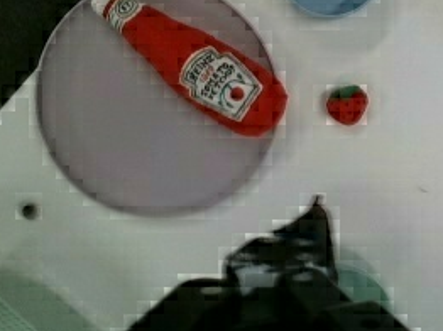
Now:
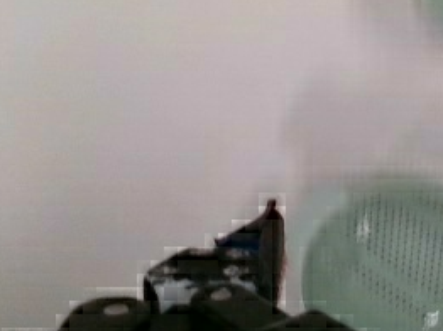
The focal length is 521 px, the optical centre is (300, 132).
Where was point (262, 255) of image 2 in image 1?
on the gripper
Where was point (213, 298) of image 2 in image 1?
on the gripper
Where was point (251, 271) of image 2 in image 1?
on the gripper
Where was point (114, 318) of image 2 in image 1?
on the gripper
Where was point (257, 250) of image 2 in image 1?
on the gripper
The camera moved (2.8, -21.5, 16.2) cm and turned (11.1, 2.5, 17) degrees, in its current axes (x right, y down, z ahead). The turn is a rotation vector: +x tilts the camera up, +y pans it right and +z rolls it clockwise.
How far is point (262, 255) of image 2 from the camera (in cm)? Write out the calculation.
In image 1: it moves with the camera, so can't triangulate
Estimated depth: about 12.4 cm
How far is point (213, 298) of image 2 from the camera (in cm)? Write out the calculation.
In image 1: it moves with the camera, so can't triangulate
Estimated depth: about 10.2 cm
